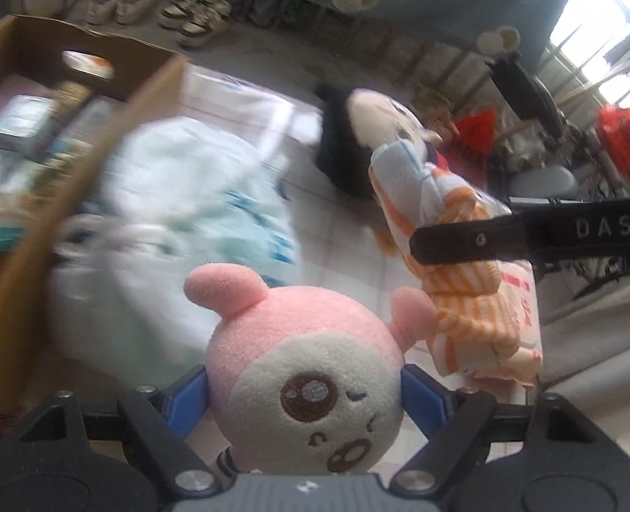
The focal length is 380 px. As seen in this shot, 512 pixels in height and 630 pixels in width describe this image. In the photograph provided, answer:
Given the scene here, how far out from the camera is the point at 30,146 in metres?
0.298

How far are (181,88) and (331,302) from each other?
33.7 cm

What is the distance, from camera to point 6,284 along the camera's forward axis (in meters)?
0.177

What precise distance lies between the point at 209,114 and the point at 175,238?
0.953ft

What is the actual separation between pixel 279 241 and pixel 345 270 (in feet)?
0.557

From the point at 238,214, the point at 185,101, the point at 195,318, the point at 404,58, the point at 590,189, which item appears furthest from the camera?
the point at 404,58

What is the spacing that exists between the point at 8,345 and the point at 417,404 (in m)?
0.264

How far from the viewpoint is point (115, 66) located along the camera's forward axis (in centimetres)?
34.7

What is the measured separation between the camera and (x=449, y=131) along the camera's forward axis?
1345 millimetres

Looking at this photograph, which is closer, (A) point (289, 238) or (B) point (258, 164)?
(A) point (289, 238)

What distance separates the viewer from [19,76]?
32.9 centimetres

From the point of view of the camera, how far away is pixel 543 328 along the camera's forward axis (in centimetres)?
107.0

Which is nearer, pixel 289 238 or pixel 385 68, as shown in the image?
pixel 289 238

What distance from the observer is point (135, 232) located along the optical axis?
0.653ft

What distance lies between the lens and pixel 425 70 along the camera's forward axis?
142.9 centimetres

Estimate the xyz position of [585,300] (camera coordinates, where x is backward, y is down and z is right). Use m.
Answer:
(-1.029, 0.131, 0.923)

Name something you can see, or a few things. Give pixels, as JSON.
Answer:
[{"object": "open box", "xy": [1, 263]}, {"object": "towel", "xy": [463, 280]}]

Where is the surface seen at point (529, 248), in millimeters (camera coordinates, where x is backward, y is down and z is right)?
(-126, -4, 81)
